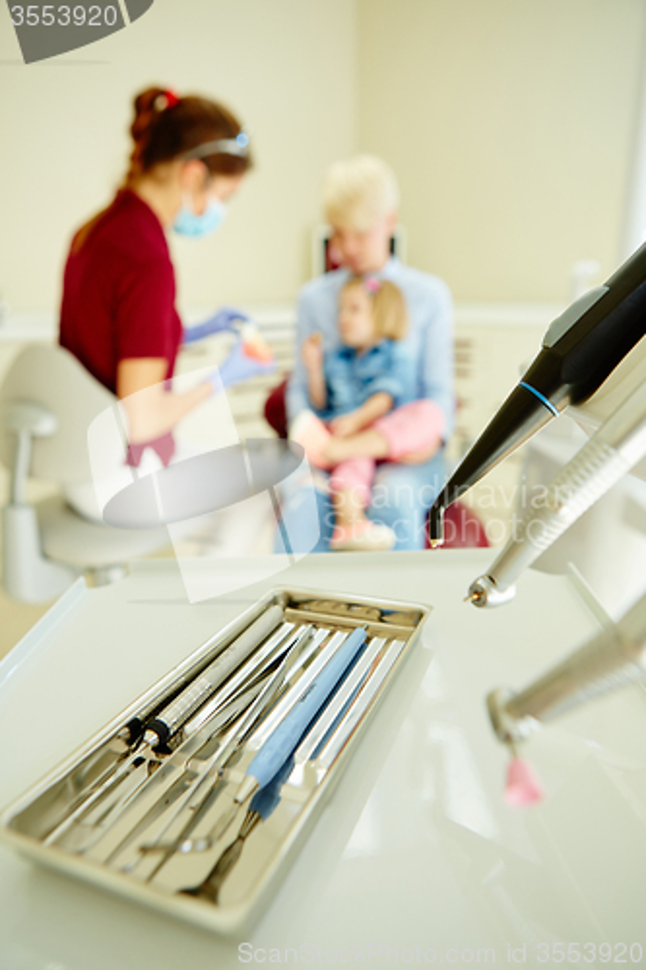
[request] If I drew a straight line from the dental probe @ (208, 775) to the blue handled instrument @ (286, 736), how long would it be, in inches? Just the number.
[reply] 1.2
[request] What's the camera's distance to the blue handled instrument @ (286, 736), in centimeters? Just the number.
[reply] 27.1
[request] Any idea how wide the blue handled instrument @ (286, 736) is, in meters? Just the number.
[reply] 0.010
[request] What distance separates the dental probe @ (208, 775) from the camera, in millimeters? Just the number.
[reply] 262
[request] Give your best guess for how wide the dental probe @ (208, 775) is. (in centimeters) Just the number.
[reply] 0.8
